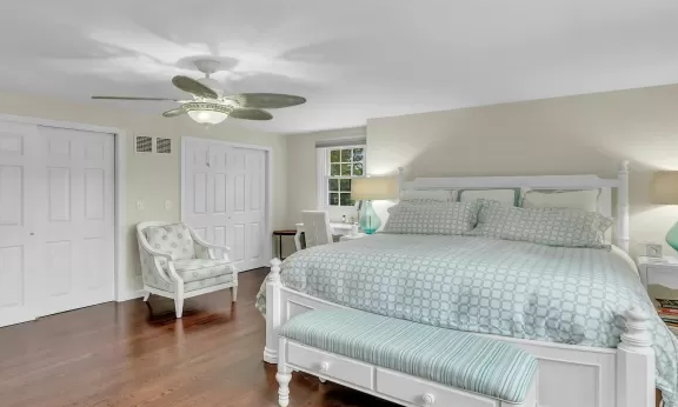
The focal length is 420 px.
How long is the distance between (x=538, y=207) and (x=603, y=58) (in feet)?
4.30

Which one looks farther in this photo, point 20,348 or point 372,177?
point 372,177

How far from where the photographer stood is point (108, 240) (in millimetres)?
4412

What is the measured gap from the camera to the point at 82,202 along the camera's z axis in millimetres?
4169

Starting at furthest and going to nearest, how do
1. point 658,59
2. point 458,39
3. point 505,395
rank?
point 658,59
point 458,39
point 505,395

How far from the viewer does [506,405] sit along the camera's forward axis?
1.76 metres

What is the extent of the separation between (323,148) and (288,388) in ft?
13.5

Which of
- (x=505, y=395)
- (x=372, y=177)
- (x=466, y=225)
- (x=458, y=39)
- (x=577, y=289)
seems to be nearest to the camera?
(x=505, y=395)

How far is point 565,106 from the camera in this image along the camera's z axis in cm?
410

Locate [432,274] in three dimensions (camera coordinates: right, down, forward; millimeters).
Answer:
(503, 386, 2364)

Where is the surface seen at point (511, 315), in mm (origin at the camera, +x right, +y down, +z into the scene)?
(820, 537, 2115)

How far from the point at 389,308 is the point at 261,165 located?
4205 mm

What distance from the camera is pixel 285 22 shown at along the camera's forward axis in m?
2.23

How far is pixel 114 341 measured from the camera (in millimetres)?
3290

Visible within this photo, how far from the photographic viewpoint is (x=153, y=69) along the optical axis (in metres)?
2.96

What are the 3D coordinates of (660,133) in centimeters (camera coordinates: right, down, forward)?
(269, -59, 376)

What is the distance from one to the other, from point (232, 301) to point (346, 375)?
8.72 ft

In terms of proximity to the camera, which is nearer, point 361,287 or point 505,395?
point 505,395

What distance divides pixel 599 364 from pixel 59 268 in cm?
440

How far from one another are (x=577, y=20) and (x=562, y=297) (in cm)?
144

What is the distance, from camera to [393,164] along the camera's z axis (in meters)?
5.08

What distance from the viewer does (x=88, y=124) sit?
4.12 metres

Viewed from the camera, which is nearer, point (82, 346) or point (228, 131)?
point (82, 346)
